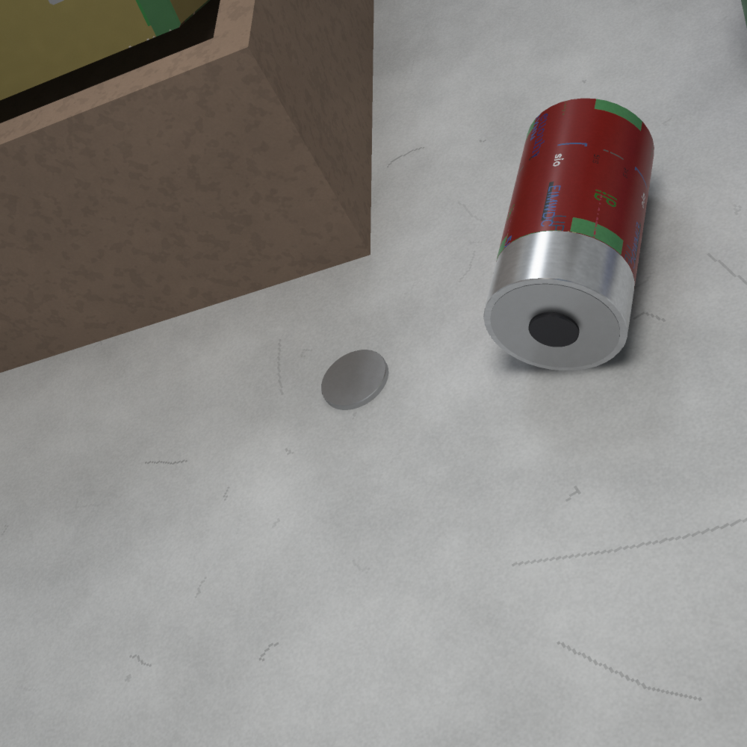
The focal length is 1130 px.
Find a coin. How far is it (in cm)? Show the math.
Pixel: (355, 379)
Endpoints: (326, 400), (383, 358)
Apparent size = √((383 - 326)² + (400 - 358)²) = 71 px
Actual size ≈ 1.8 cm
Depth = focal length × actual size / apparent size = 1130 × 1.8 / 71 = 28.6 cm
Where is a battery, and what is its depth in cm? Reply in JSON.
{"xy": [572, 237], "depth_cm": 25.3}
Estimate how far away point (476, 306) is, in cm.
29.8
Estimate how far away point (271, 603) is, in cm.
26.4
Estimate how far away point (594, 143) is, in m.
0.270
